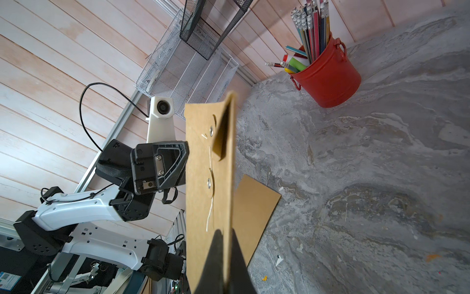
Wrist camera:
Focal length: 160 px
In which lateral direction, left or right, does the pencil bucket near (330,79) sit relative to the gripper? right
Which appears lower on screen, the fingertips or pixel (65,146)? the fingertips
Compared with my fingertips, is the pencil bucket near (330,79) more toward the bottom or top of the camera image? top
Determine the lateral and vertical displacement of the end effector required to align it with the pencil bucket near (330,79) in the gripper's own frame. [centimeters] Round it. right 21 cm; up 5 cm
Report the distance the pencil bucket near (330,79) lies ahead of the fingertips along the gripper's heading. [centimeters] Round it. roughly 28 cm
